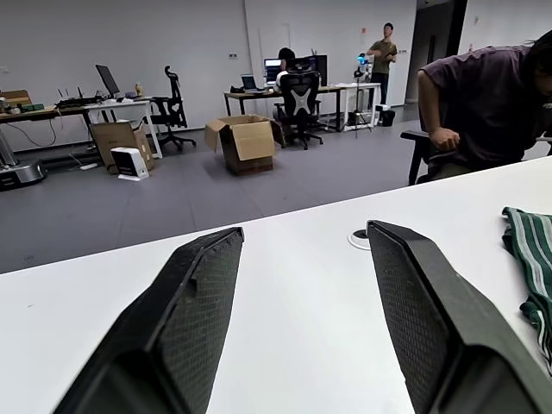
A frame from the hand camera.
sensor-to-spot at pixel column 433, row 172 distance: 124.3 cm
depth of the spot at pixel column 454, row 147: 111.8 cm
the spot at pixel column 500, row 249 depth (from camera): 38.9 cm
